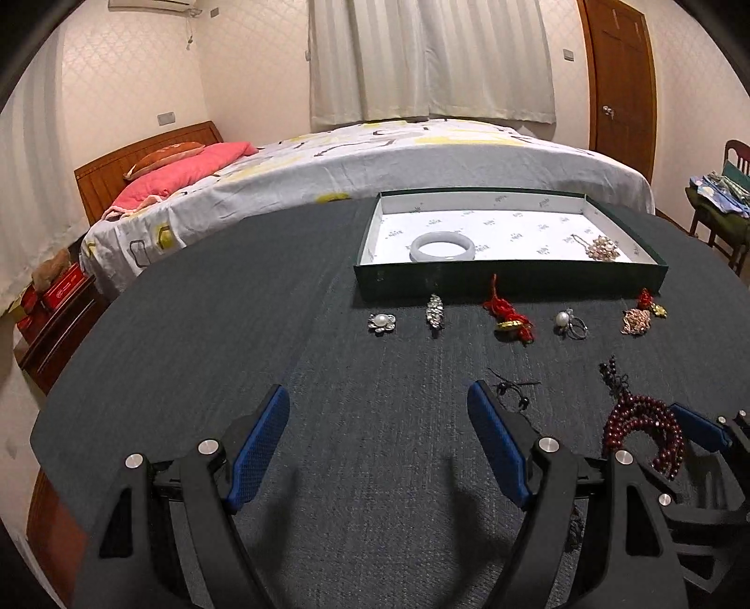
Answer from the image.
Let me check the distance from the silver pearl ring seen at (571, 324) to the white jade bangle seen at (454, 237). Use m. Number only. 0.161
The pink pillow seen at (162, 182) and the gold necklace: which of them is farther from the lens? pink pillow
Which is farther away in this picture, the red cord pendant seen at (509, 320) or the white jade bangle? white jade bangle
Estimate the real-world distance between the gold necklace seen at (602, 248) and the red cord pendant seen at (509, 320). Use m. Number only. 0.181
